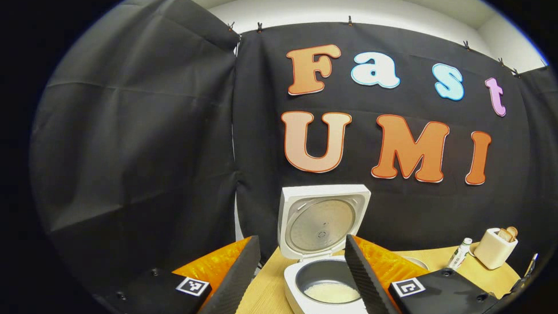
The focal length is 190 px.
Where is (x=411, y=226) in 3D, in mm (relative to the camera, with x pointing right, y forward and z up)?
(611, 637, -369)

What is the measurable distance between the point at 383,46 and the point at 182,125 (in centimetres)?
101.1

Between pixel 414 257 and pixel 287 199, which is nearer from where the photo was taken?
pixel 287 199

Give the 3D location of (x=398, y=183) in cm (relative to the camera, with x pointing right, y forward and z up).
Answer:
(51.6, 66.6, -12.7)

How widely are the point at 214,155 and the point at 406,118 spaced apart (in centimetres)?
88.8

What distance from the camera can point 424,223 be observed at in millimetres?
608

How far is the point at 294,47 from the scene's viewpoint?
81.5 centimetres

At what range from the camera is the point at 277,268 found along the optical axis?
0.592 m

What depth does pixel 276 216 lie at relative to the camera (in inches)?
37.20

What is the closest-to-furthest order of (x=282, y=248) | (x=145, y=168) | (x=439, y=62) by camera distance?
(x=282, y=248), (x=145, y=168), (x=439, y=62)

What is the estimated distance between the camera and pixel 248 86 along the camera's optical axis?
3.009 ft

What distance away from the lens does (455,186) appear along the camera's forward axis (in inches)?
21.43

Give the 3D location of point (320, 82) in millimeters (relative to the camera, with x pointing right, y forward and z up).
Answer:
(183, 779, 397)

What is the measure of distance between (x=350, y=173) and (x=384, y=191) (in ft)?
0.607

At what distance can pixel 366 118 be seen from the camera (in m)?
0.709

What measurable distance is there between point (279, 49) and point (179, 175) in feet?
2.805

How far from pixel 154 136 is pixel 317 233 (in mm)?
607

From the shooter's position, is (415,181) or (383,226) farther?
(383,226)

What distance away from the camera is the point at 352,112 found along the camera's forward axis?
73.0cm

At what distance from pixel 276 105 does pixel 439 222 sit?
1063 millimetres

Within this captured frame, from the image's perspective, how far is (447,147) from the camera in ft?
1.846

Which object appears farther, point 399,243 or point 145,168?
point 399,243

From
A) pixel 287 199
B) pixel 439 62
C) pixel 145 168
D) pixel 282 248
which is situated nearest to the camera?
pixel 287 199
